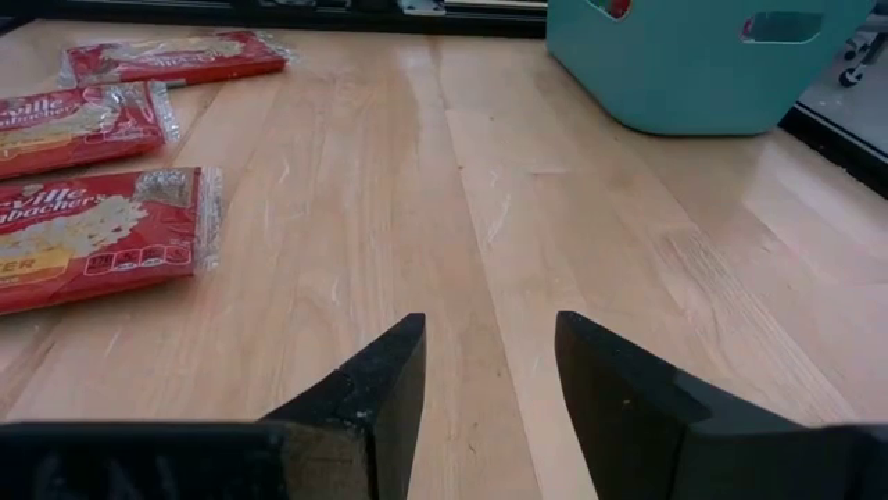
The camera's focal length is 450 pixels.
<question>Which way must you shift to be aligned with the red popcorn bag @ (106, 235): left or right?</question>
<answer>Left.</answer>
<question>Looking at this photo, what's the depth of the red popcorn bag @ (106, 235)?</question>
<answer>207 millimetres.</answer>
